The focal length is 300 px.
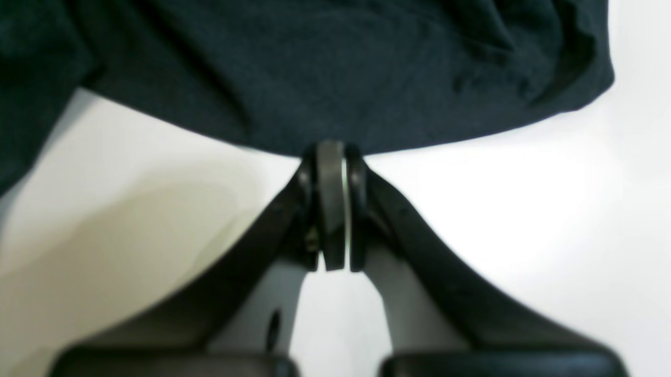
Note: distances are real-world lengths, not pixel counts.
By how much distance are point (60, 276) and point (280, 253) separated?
0.125 m

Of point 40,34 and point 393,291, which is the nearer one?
point 393,291

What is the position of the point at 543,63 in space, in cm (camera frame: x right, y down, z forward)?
(12.2, -7.4, 17.3)

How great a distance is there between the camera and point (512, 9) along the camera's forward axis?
16.8 cm

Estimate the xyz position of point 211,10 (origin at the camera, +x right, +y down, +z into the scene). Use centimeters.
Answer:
(-6.3, -9.0, 15.2)

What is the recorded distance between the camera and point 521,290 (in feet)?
0.534

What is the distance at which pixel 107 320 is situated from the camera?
132mm

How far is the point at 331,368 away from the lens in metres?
0.143

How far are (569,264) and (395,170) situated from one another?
0.115 m

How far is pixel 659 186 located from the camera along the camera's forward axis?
18.3 cm

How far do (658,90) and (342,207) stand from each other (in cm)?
24.5

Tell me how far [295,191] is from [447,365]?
62 millimetres

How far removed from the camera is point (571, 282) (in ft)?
0.550

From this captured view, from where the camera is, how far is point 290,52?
0.159m

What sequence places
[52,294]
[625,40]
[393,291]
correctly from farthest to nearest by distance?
[625,40]
[52,294]
[393,291]

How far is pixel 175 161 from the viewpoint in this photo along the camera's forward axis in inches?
5.65

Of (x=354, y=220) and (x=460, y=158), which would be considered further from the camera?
(x=460, y=158)

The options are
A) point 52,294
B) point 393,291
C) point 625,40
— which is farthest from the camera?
point 625,40

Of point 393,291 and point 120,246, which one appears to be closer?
point 393,291

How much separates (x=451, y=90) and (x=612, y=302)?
156 millimetres

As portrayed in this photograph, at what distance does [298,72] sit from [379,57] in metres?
0.045

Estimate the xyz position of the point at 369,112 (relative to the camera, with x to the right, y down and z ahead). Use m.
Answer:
(0.018, -0.041, 0.161)

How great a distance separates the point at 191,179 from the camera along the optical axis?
5.65 inches
